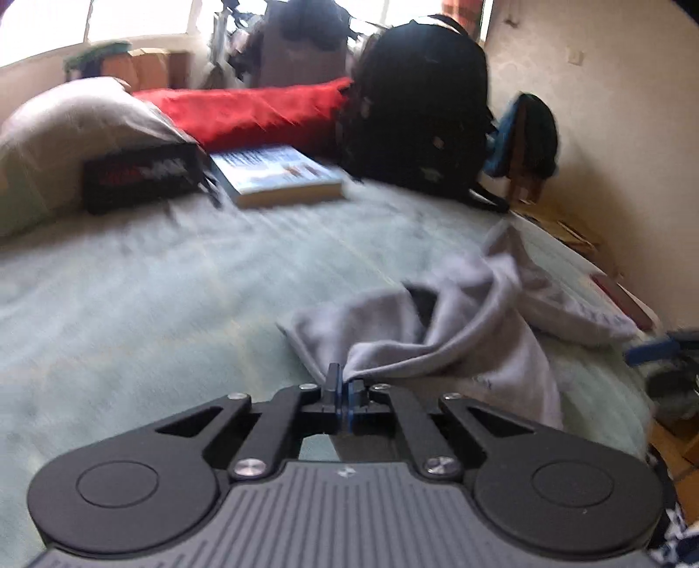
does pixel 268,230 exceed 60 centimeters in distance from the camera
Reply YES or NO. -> NO
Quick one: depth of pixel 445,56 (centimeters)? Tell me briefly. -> The z-distance from the camera to pixel 445,56 is 54.4 centimeters.
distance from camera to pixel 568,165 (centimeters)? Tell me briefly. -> The camera is separated from pixel 568,165 by 128.2 centimeters.
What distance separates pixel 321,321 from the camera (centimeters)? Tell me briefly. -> The estimated depth of pixel 321,321 from the camera is 23.5 centimeters.
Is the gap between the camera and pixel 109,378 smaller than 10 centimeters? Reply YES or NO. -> NO
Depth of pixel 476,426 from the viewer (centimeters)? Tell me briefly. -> The camera is separated from pixel 476,426 by 7.1 centimeters.
